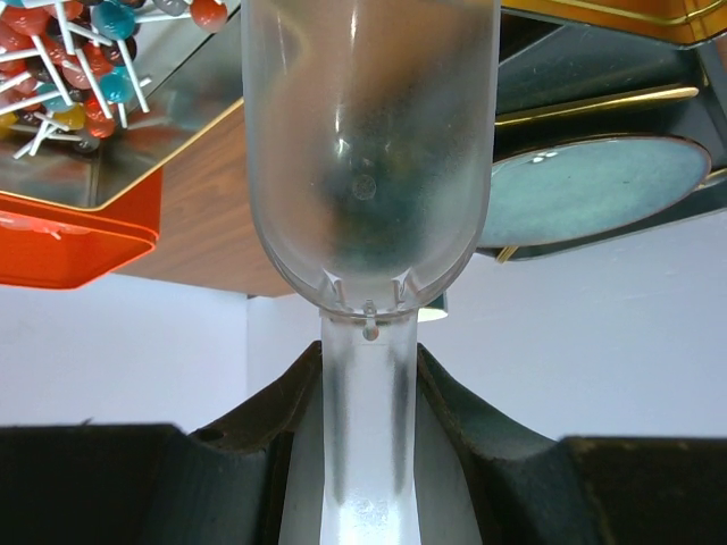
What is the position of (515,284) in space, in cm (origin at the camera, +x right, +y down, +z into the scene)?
(17.2, 0.6, 53.8)

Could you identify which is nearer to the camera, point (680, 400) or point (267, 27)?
point (267, 27)

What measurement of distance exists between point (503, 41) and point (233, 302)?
686 mm

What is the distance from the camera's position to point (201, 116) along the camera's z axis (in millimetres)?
217

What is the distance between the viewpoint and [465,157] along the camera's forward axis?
9.6 cm

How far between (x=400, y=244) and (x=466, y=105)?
0.105 feet

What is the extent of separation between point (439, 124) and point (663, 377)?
46.0cm

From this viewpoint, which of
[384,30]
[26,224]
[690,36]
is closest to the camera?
[384,30]

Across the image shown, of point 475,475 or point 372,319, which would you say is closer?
point 475,475

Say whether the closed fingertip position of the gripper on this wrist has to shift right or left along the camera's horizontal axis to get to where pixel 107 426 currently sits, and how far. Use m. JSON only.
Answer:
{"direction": "left", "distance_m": 0.019}

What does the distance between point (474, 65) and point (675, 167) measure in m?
0.30

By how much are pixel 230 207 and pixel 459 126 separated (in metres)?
0.33

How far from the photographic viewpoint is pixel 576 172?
340 millimetres

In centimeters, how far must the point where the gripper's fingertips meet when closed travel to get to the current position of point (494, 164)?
17.4

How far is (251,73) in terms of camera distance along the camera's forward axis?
9.3cm

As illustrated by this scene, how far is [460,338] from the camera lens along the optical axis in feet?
1.86

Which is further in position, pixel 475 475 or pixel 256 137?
pixel 256 137

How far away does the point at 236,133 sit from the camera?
27.9 cm

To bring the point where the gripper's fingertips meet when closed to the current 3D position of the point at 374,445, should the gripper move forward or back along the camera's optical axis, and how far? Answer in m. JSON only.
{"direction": "back", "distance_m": 0.038}

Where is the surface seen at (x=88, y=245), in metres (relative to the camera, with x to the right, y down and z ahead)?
(-0.246, -0.029, 0.382)

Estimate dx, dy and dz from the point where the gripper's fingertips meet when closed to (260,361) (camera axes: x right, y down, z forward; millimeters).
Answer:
(-193, 124, 626)

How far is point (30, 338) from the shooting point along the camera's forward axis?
531mm

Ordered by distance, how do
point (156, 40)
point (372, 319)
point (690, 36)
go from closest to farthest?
point (372, 319) < point (690, 36) < point (156, 40)

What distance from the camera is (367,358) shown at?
10.8cm

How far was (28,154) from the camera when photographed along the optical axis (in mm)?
239

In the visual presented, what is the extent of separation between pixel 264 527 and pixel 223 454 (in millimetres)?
23

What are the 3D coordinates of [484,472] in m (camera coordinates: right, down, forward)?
(0.012, 0.021, 0.049)
